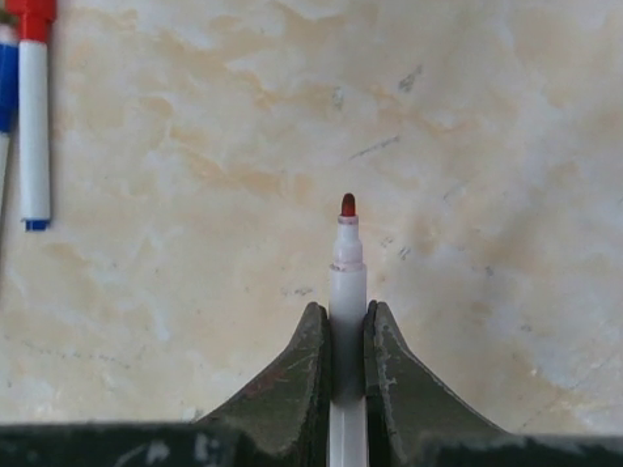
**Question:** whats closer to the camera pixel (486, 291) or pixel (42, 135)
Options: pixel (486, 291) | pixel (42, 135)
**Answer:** pixel (486, 291)

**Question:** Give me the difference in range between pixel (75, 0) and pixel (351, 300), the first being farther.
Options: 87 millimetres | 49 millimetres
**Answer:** 87 millimetres

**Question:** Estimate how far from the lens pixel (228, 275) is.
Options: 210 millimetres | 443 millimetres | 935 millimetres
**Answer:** 210 millimetres

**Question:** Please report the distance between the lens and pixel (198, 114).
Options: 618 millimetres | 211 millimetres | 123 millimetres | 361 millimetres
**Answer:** 211 millimetres

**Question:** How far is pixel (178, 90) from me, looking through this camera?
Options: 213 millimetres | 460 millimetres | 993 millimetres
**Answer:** 213 millimetres

